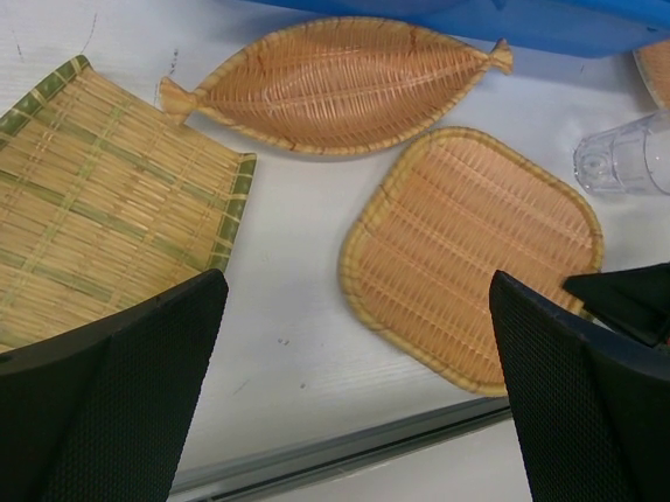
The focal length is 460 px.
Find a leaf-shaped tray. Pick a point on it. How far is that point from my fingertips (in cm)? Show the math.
Where the fingertips would meet: pixel (354, 277), depth ≈ 14.9 cm
Leaf-shaped tray: pixel (335, 86), depth ≈ 37.7 cm
Ahead = object depth - fingertip depth = 37.7 - 14.9 = 22.8 cm
Right of the fingertips ≈ -2.5 cm
Down from the fingertips ≈ -13.1 cm
Straight-line distance = √(ahead² + right² + down²) = √(22.8² + (-2.5)² + (-13.1)²) = 26.4 cm
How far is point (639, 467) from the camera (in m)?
0.066
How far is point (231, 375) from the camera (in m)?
0.345
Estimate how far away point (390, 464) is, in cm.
39.6
